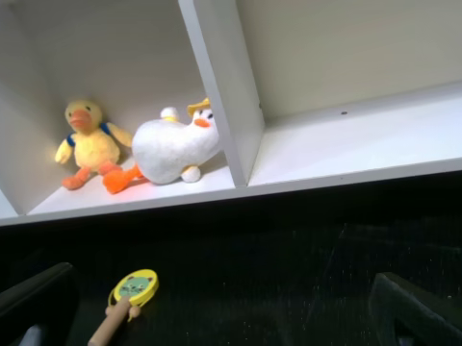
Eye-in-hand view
Q1. Along the approach direction, how far must the gripper still advance to reach the yellow plush duck located at column 91, row 144? (in millimeters) No need to be exact.
A1. About 349 mm along the axis.

Q2. Is the white goose plush located at column 175, row 145 positioned to the left or right of the gripper in this frame?
A2. I'd say left.

Q3. how far forward along the tool axis is the white goose plush located at column 175, row 145 relative to the finger tips
(in millimeters) No need to be exact.
A3. Approximately 250 mm.

